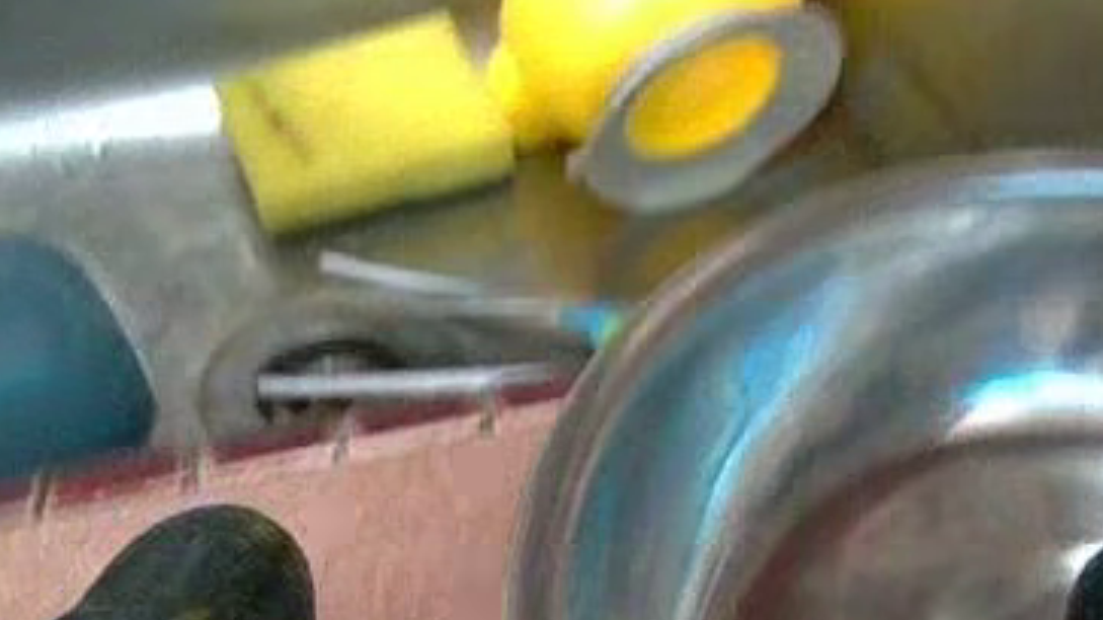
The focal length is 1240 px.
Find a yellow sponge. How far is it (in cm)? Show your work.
Location: (366, 123)
Edge pixels: (240, 160), (488, 89)
Size in the image = √((488 − 240)² + (160 − 89)²) = 258 px
Actual size ≈ 8.6 cm
Distance = focal length × actual size ÷ size in the image = 1240 × 8.6 ÷ 258 = 41.3 cm
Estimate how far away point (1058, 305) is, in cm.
15.7
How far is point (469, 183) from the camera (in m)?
0.419
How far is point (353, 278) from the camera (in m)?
0.402
